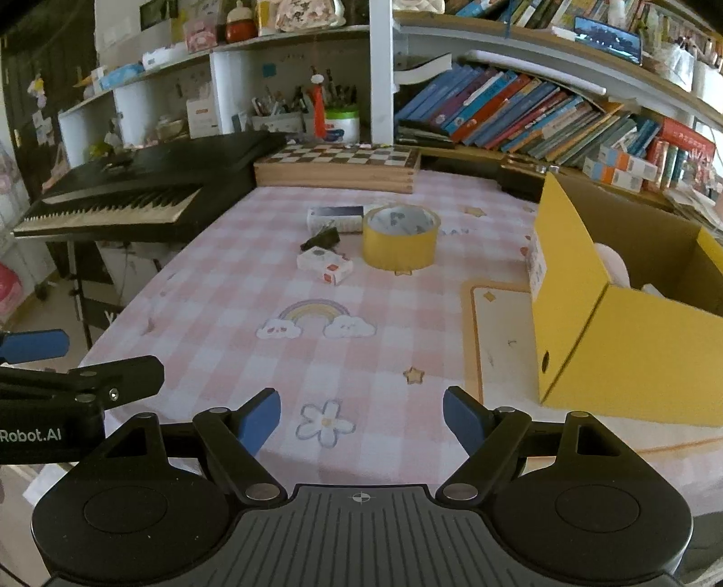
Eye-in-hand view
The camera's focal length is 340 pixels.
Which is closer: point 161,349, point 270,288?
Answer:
point 161,349
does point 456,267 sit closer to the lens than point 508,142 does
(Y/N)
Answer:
Y
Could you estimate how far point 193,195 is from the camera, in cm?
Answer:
52.6
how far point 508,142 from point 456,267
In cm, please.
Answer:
46.3
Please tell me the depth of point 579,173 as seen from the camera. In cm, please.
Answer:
59.2
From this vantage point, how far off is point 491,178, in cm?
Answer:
63.2
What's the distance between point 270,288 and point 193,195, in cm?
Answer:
33.4
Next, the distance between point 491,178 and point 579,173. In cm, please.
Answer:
21.7
